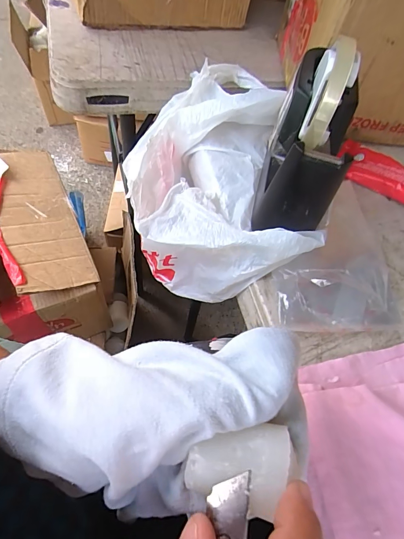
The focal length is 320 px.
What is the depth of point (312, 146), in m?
0.268
